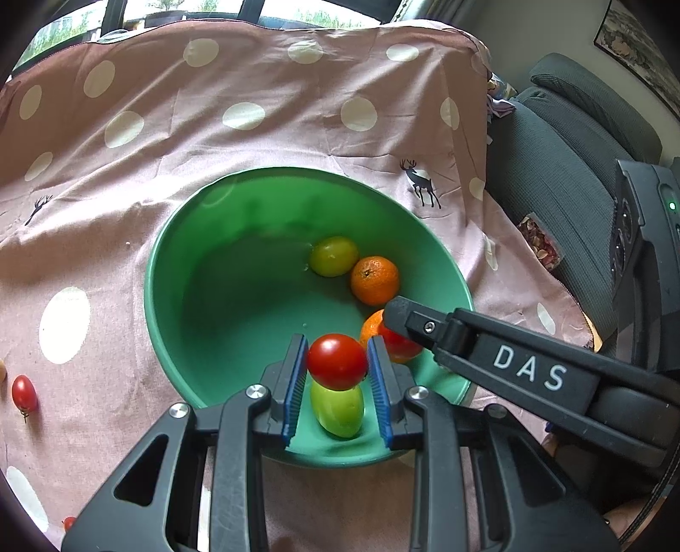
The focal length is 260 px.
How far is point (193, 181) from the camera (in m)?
0.246
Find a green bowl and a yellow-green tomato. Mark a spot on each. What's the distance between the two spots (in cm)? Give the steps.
Green bowl: at (183, 237), depth ≈ 13.5 cm
Yellow-green tomato: at (334, 256), depth ≈ 21.6 cm
Gap across the image ≈ 9.0 cm
Depth gap = 21.6 − 13.5 = 8.1 cm
Straight-line distance = √(gap across the image² + depth gap²) = √(9.0² + 8.1²) = 12.1 cm
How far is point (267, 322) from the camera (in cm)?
18.8
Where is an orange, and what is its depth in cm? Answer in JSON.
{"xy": [375, 280], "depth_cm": 20.8}
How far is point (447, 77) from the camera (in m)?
0.368
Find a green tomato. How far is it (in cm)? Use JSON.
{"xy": [339, 410], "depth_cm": 13.9}
